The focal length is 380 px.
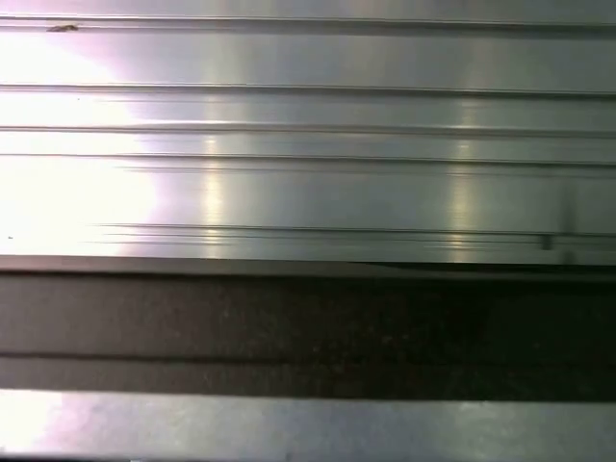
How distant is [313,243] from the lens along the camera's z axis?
24.0cm

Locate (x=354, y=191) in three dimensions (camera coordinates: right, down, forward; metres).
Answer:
(0.029, -0.028, 0.231)

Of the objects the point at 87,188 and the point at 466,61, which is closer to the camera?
the point at 466,61

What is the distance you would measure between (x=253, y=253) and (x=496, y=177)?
0.512 feet

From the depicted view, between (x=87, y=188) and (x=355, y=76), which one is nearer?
(x=355, y=76)

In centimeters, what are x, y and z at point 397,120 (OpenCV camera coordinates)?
(5.2, -6.6, 21.7)

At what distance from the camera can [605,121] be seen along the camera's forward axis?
215 millimetres

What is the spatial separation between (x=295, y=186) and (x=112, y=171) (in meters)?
0.113

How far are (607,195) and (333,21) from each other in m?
0.196

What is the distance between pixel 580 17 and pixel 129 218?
29.0 centimetres

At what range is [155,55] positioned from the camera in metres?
0.218

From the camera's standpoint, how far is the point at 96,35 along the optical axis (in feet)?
0.720

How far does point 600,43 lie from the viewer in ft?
0.702

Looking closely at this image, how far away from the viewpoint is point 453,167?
226 millimetres

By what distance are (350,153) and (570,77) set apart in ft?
0.431

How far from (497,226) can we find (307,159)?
0.124 m

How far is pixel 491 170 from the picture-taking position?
0.227 metres

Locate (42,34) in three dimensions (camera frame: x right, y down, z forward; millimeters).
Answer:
(-154, -118, 220)

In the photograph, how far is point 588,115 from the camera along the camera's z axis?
215 mm

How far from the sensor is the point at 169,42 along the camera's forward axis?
8.58 inches
